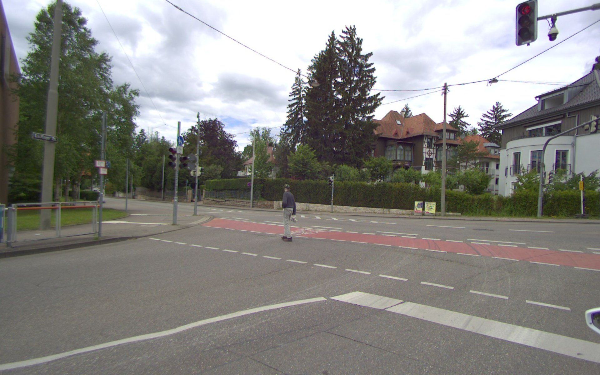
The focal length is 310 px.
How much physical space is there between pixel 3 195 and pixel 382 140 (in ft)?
160

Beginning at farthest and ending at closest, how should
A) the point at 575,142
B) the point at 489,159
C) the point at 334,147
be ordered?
1. the point at 489,159
2. the point at 334,147
3. the point at 575,142

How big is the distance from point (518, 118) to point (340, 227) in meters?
34.8

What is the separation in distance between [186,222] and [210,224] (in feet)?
4.20

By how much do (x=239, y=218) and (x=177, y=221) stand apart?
10.0ft

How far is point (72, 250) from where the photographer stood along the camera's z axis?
7.75m

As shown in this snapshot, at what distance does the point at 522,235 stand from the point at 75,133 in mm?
22331

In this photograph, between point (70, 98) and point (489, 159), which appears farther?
point (489, 159)

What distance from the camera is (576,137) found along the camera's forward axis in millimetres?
29499

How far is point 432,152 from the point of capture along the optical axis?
51.6 meters

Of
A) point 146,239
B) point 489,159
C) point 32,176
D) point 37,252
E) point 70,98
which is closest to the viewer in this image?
point 37,252

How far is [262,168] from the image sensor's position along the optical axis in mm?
68197

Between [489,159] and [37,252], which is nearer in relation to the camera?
[37,252]

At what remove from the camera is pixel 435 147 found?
51.5m

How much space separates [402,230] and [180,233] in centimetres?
798

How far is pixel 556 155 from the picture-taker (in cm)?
3047

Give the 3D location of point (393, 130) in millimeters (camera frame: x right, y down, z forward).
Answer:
(16308, -10272, 55176)

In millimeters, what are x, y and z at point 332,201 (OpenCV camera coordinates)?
(2884, 1056, 29821)

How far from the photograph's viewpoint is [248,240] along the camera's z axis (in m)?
8.89

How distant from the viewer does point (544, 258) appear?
273 inches

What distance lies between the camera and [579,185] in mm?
21853

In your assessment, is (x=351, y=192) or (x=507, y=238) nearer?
(x=507, y=238)

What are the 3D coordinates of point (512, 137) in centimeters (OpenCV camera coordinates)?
(2553, -617, 3740)
